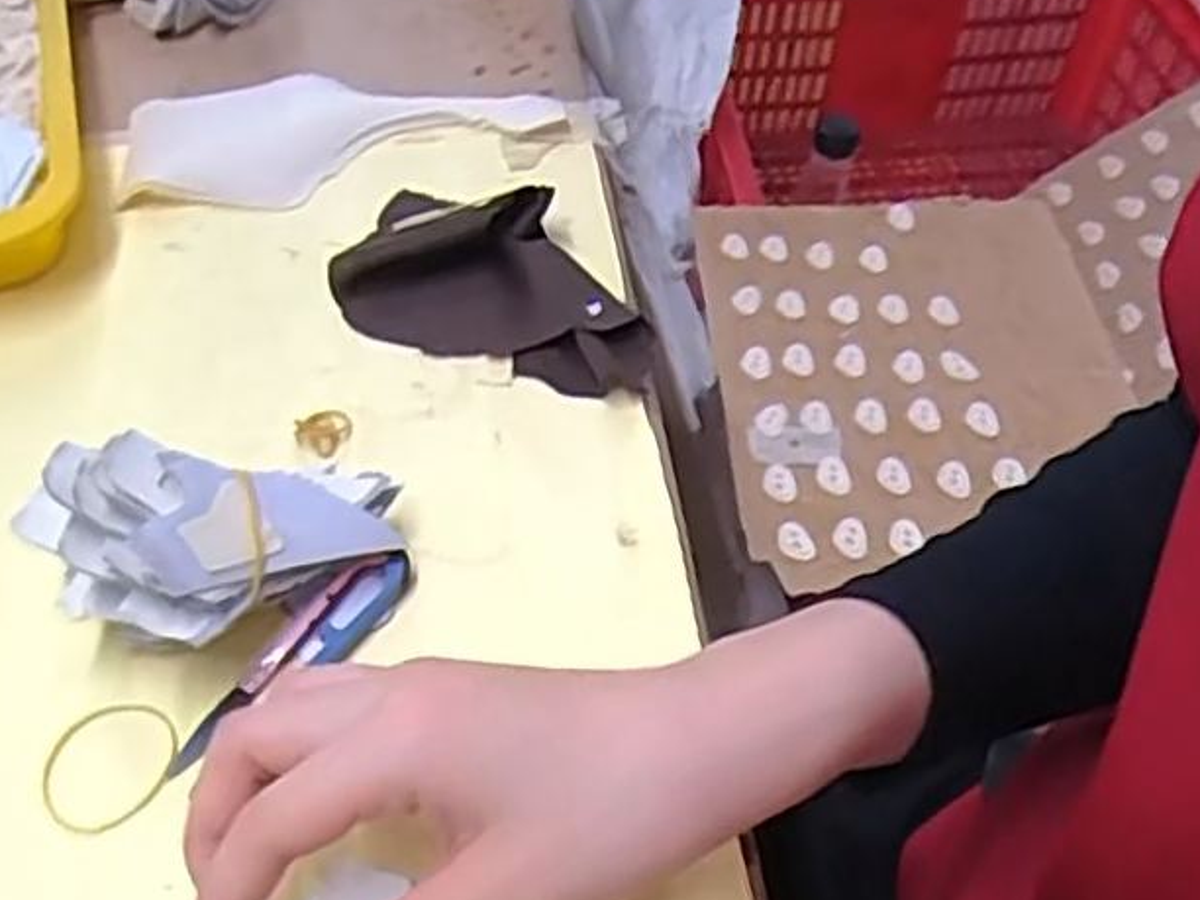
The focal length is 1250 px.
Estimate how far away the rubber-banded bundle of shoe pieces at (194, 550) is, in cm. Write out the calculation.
Endpoints: (39, 486), (403, 551)
Real span ≈ 11.5 cm
Apparent span = sqrt((403 - 39)^2 + (551 - 486)^2) = 370 px
Depth = focal length * real span / apparent span = 1250 * 11.5 / 370 = 38.9 cm
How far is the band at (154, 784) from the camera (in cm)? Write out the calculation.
Endpoints: (39, 772), (170, 771)
Real span ≈ 3.9 cm
Apparent span = sqrt((170 - 39)^2 + (772 - 771)^2) = 131 px
Depth = focal length * real span / apparent span = 1250 * 3.9 / 131 = 37.2 cm
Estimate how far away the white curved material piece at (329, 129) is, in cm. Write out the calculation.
Endpoints: (120, 185), (569, 103)
Real span ≈ 21.1 cm
Apparent span = sqrt((569 - 120)^2 + (185 - 103)^2) = 456 px
Depth = focal length * real span / apparent span = 1250 * 21.1 / 456 = 57.8 cm
